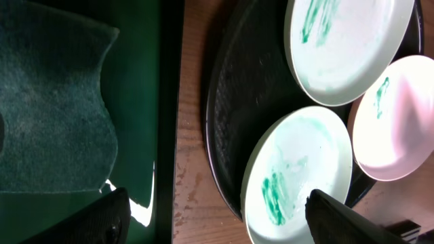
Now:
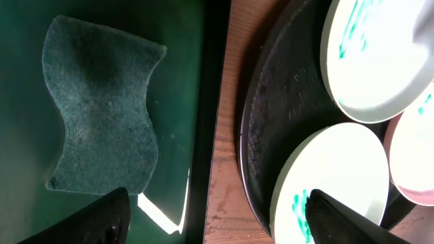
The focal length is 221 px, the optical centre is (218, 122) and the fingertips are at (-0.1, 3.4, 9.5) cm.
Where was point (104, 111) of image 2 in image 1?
[49, 101]
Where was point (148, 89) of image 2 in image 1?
[101, 76]
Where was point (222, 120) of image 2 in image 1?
[187, 108]
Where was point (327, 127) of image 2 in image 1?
[294, 111]
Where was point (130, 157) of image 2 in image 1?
[85, 151]
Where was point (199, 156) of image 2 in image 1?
[164, 149]
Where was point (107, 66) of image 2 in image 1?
[47, 50]
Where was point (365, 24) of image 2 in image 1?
[327, 8]
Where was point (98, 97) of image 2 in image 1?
[40, 86]
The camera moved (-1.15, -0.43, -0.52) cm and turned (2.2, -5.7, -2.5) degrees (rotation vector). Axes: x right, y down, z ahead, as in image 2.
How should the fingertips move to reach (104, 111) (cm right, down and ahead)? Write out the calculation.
Match in image 1: (49, 101)
Lens distortion: small
Without the rotation = (49, 101) rotated by (-2.2, 5.7, 2.5) degrees = (83, 104)
Disparity in x = 83 − 104 = -21 px
Pixels from centre = 83 − 218 = -135 px
Depth = (focal length × move right − pixels from centre × move ahead) / disparity = (221 × (-1.15) − (-135) × (-0.52)) / (-21) = (-254.15 − 70.2) / (-21) = -324.35 / (-21) = 15.4 cm
Right of the camera = (x − centre x) × depth / focal length = (104 − 218) × 15.4 / 221 = -7.9 cm
Down from the camera = (y − centre y) × depth / focal length = (111 − 122) × 15.4 / 221 = -0.8 cm
From the fingertips = (right, down, depth) − fingertips = (-7.9, -0.8, 15.4) − (-0.1, 3.4, 9.5) = (-7.8, -4.2, 5.9) cm
Between the fingers? no
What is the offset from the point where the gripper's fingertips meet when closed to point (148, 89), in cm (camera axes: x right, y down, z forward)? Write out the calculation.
Match in image 1: (101, 76)
Lens distortion: small
Without the rotation = (101, 76) rotated by (-2.2, 5.7, 2.5) degrees = (130, 82)
Disparity in x = 130 − 148 = -18 px
Pixels from centre = 130 − 218 = -88 px
Depth = (focal length × move right − pixels from centre × move ahead) / disparity = (221 × (-1.15) − (-88) × (-0.52)) / (-18) = (-254.15 − 45.76) / (-18) = -299.91 / (-18) = 16.7 cm
Right of the camera = (x − centre x) × depth / focal length = (148 − 218) × 16.7 / 221 = -5.3 cm
Down from the camera = (y − centre y) × depth / focal length = (89 − 122) × 16.7 / 221 = -2.5 cm
From the fingertips = (right, down, depth) − fingertips = (-5.3, -2.5, 16.7) − (-0.1, 3.4, 9.5) = (-5.2, -5.9, 7.2) cm
Between the fingers? no
